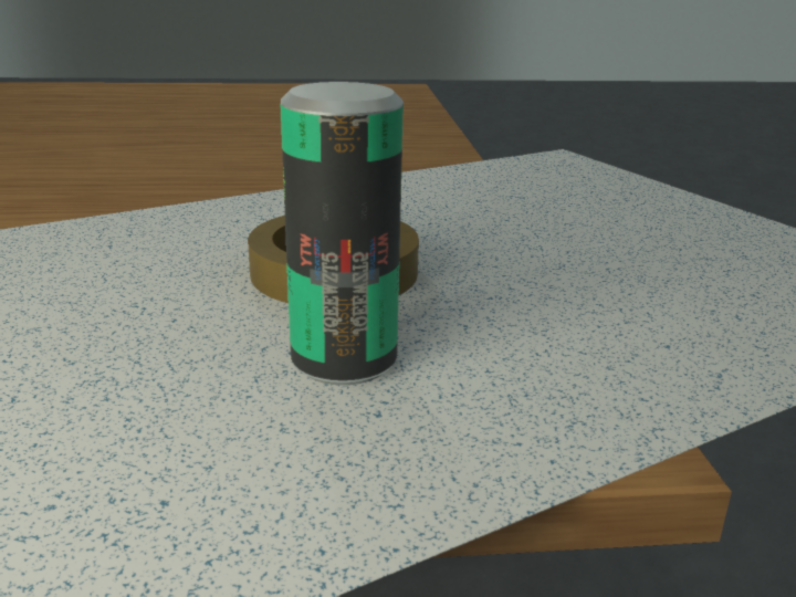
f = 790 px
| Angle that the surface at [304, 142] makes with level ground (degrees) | 90° |
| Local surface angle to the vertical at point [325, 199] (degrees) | 0° |
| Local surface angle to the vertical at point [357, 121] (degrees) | 1° |
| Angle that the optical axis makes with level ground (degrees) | 25° |
